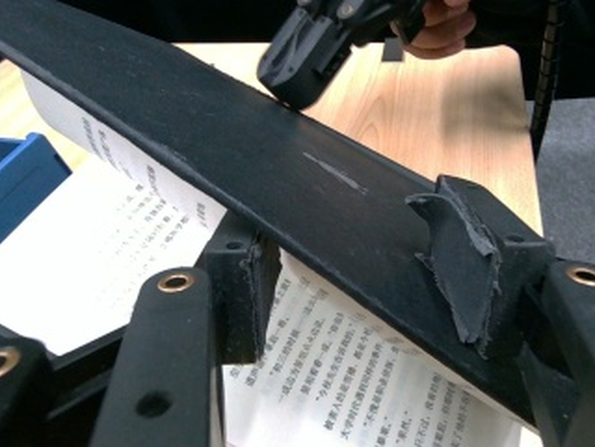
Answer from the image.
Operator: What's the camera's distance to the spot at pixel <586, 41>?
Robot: 25.5 cm.
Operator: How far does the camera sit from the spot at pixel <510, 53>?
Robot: 36.7 cm.
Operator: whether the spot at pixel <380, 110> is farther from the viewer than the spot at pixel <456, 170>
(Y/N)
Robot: Y.
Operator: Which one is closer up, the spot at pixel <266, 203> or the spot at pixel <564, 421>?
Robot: The spot at pixel <564, 421>.
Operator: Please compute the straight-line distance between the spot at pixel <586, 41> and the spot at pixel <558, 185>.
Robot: 96.4 cm.
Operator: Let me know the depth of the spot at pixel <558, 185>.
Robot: 106.1 cm.
